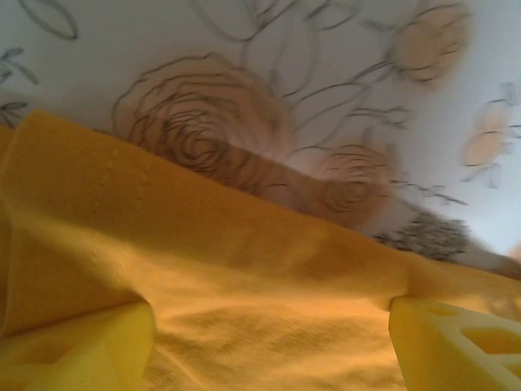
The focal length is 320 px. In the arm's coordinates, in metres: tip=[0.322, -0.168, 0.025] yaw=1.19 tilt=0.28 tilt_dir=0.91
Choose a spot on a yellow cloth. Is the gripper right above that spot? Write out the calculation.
Yellow cloth: at (269, 296)
Spot straight below the gripper: (269, 312)
Gap right in the picture ~ -0.001 m
Gap up in the picture ~ 0.011 m
Picture right, in the arm's axes = (cos(yaw), sin(yaw)) = (cos(1.19), sin(1.19)) = (0.372, 0.928)
Picture up, in the arm's axes = (-sin(yaw), cos(yaw)) = (-0.928, 0.372)
Move = gap right * picture right + gap up * picture up = -0.001 * (0.372, 0.928) + 0.011 * (-0.928, 0.372) = (-0.011, 0.003) m
Target = tip + move = (0.322, -0.168) + (-0.011, 0.003) = (0.311, -0.165) m
Length of the move = sqrt((-0.011)**2 + 0.003**2) = 0.011 m
Lined up (within 0.02 m)? 0.011 < 0.02, so yes
